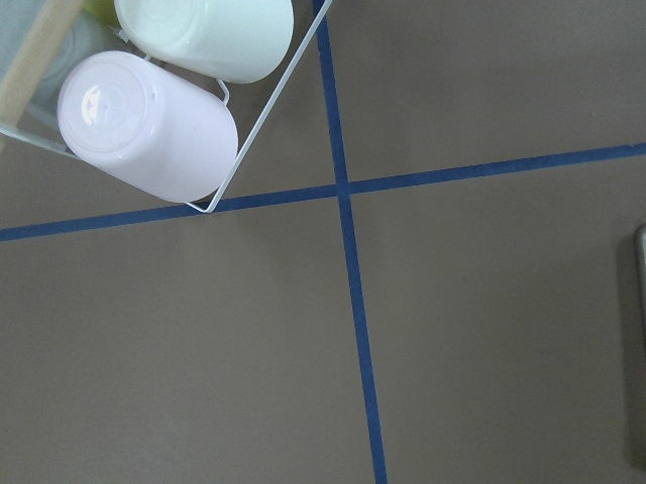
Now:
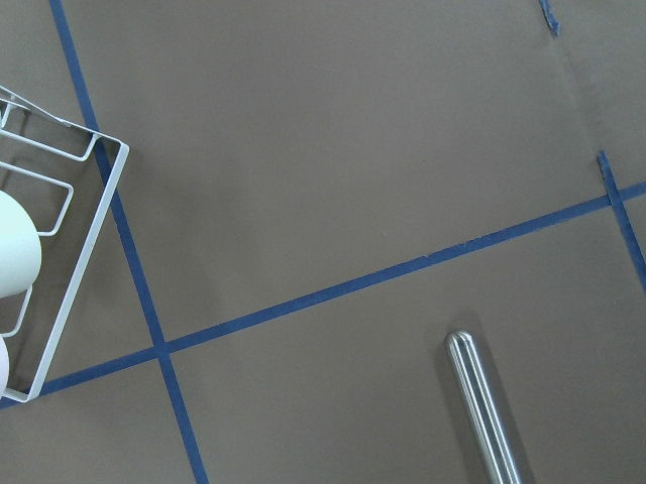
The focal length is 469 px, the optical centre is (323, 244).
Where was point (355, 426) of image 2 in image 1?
[523, 300]
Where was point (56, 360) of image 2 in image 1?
[235, 179]
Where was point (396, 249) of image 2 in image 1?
[601, 132]
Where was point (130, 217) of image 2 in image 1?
[335, 48]
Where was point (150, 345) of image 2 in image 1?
[333, 182]
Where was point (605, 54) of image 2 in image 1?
out of view
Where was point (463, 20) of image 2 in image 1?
out of view
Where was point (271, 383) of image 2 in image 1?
[446, 243]
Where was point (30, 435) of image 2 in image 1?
[199, 248]
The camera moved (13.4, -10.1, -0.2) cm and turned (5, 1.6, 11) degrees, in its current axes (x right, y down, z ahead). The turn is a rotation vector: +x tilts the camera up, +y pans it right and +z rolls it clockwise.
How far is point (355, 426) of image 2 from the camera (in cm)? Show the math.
In image 1: (523, 300)
Lens distortion: small
With the camera's turn undone = (523, 300) rotated by (-5, -1.6, -11) degrees = (521, 303)
Shift in x = 521 − 355 = 166 px
Pixels from centre = 521 − 323 = 198 px
Depth = (focal length × move right − pixels from centre × move ahead) / shift = (469 × 13.4 − 198 × (-0.2)) / 166 = (6284.6 − (-39.6)) / 166 = 6324.2 / 166 = 38.1 cm
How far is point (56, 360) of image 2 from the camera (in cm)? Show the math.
In image 1: (235, 179)
Lens distortion: small
With the camera's turn undone = (235, 179) rotated by (-5, -1.6, -11) degrees = (215, 239)
Shift in x = 215 − 56 = 159 px
Pixels from centre = 215 − 323 = -108 px
Depth = (focal length × move right − pixels from centre × move ahead) / shift = (469 × 13.4 − (-108) × (-0.2)) / 159 = (6284.6 − 21.6) / 159 = 6263 / 159 = 39.4 cm
